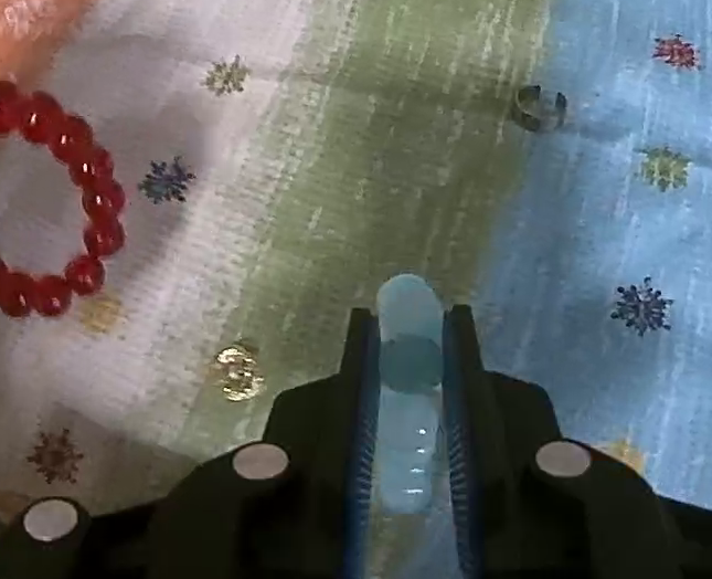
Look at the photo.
Operator: Need depth of the spot at pixel (289, 188) from the camera. Measure in centimetres. Tell me briefly.
Robot: It's roughly 26 cm from the lens.
Operator: Which is further into the scene, the spot at pixel (300, 325) or the spot at pixel (591, 517)? Tell me briefly.
Robot: Farther: the spot at pixel (300, 325)
Operator: distance camera the spot at pixel (573, 472)
Measure in centimetres. Tell me briefly.
Robot: 8 cm.
Operator: Estimate how far from the lens the spot at pixel (693, 338) is. Measure in centimetres. Tell me briefly.
Robot: Around 22 cm.
Operator: Please determine whether the spot at pixel (371, 23) is closer to the camera than the spot at pixel (545, 533).
Robot: no
Operator: Let me check the distance from the spot at pixel (289, 188) to the spot at pixel (573, 472). Measure in centimetres. Tell me briefly.
Robot: Somewhere around 20 cm.
